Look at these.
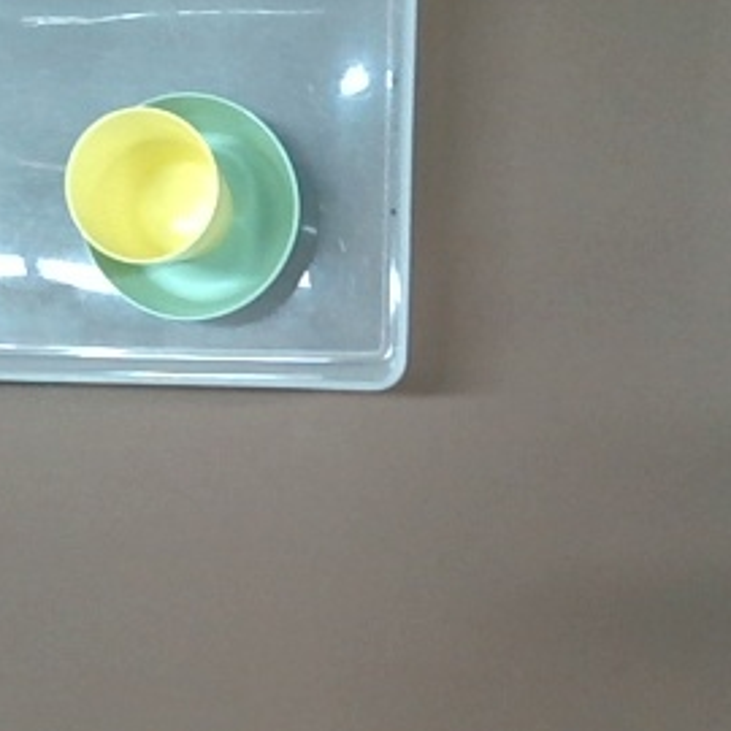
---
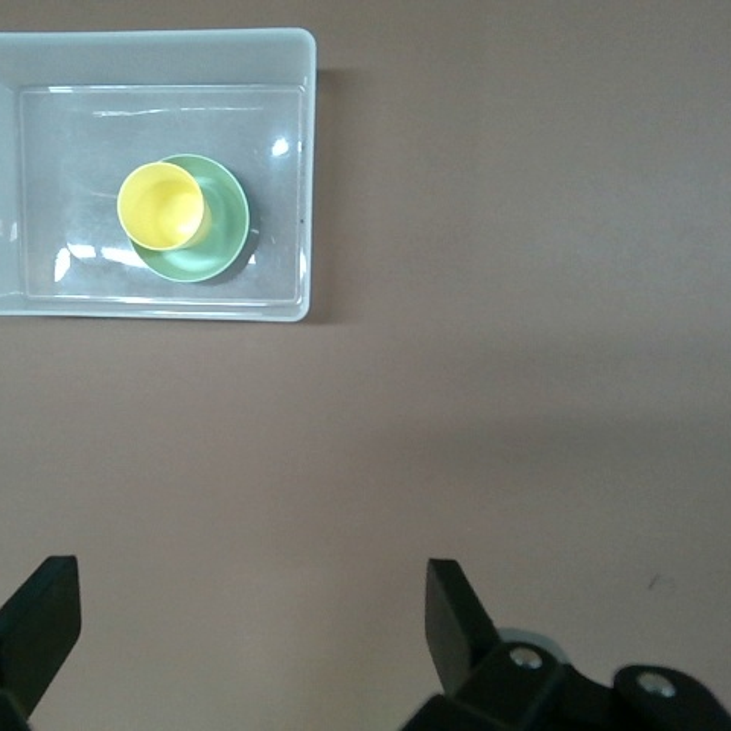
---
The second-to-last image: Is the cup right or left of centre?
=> left
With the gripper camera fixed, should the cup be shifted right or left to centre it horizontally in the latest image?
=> right
